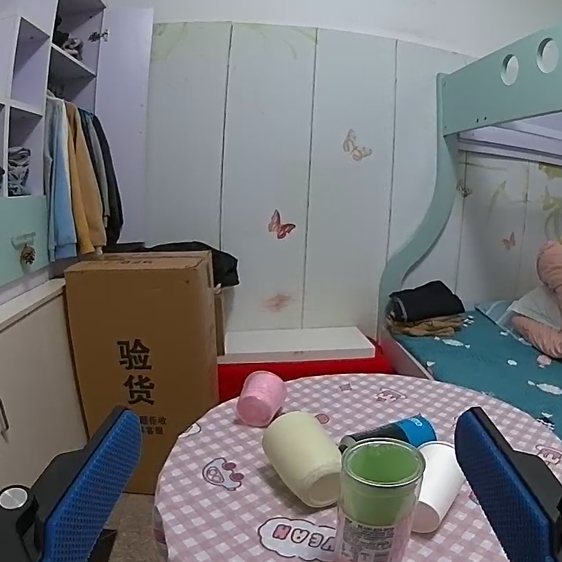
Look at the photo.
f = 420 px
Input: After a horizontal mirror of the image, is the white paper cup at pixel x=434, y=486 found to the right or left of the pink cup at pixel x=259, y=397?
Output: left
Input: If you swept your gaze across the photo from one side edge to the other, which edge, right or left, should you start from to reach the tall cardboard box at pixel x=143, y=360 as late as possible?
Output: right
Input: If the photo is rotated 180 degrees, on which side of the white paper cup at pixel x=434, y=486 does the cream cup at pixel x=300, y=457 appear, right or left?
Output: right
